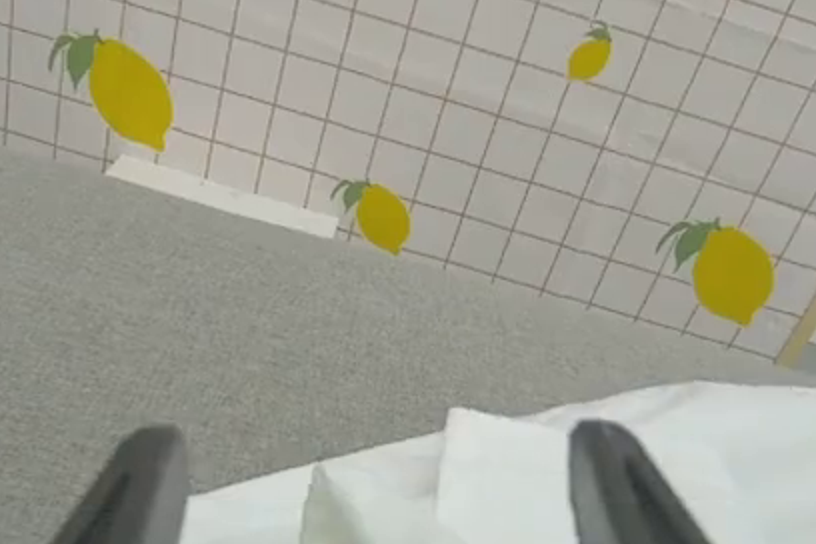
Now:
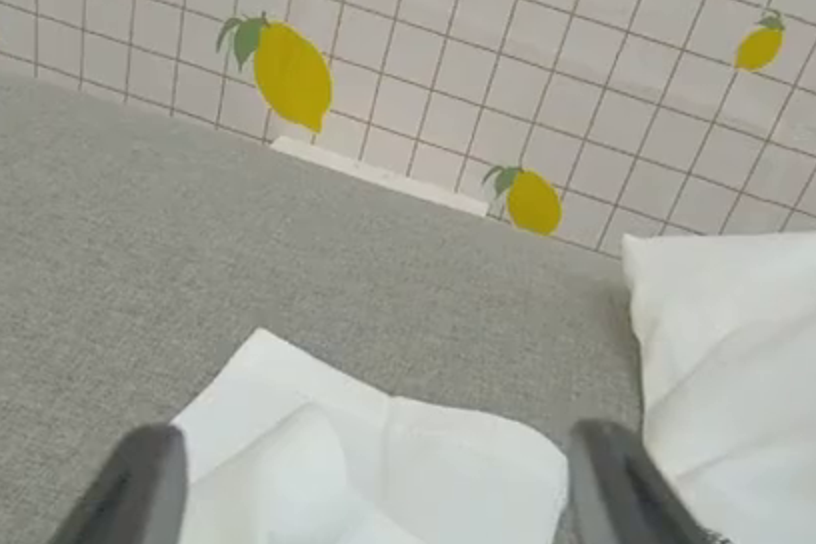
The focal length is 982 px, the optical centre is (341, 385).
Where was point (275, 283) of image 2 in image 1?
[82, 314]
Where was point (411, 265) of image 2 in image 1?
[233, 288]
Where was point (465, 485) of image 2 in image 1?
[283, 522]
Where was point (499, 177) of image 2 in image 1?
[346, 191]
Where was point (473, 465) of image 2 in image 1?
[292, 500]
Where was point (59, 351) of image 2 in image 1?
out of view
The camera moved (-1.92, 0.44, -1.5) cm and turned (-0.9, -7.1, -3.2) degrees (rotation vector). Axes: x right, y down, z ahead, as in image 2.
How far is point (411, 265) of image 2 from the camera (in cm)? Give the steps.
In image 1: (233, 288)
Lens distortion: small
Corrected for the turn = (233, 288) rotated by (0.9, 7.1, 3.2) degrees = (361, 271)
Parallax in x = 361 − 411 = -50 px
Pixels from centre = 361 − 341 = 20 px
Depth = (focal length × move right − pixels from centre × move ahead) ÷ parallax = (982 × (-1.92) − 20 × (-1.5)) ÷ (-50) = (-1885.44 − (-30)) ÷ (-50) = -1855.44 ÷ (-50) = 37.1 cm
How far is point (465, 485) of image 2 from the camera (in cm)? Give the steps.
In image 1: (283, 522)
Lens distortion: small
Corrected for the turn = (283, 522) rotated by (0.9, 7.1, 3.2) degrees = (398, 506)
Parallax in x = 398 − 465 = -67 px
Pixels from centre = 398 − 341 = 57 px
Depth = (focal length × move right − pixels from centre × move ahead) ÷ parallax = (982 × (-1.92) − 57 × (-1.5)) ÷ (-67) = (-1885.44 − (-85.5)) ÷ (-67) = -1799.94 ÷ (-67) = 26.9 cm
